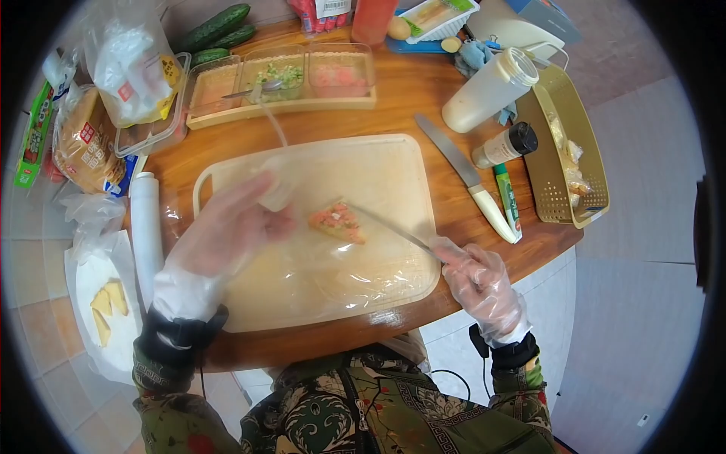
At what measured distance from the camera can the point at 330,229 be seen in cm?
28.1

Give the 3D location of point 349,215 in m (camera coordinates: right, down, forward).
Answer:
(-0.009, -0.023, 0.284)

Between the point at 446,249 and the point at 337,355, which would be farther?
the point at 337,355

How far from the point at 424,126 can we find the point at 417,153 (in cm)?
5.5

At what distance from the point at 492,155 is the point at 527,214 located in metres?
0.16

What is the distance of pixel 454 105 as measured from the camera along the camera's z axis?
11.11 inches

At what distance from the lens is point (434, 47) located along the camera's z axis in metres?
0.31

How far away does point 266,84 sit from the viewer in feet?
0.90

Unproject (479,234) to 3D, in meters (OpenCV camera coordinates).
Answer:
(0.197, 0.001, 0.337)

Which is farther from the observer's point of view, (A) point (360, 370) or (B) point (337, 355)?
(B) point (337, 355)

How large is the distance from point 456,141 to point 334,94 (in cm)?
20.4

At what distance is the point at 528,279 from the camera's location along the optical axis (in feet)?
4.00

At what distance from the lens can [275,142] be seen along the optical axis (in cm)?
29.3

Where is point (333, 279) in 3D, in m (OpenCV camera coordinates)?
(-0.031, 0.058, 0.297)

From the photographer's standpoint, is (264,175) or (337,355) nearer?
(264,175)

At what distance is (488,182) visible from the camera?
1.116 ft

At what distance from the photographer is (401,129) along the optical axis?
319 mm

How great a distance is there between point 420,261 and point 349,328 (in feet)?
0.45

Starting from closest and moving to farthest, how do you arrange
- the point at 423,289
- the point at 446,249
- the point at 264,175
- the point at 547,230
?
the point at 264,175, the point at 446,249, the point at 423,289, the point at 547,230

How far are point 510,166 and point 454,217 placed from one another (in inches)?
6.75

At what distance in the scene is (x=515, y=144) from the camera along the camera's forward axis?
233 mm

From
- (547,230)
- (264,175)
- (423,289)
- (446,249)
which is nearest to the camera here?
(264,175)

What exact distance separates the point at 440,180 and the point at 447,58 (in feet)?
0.86
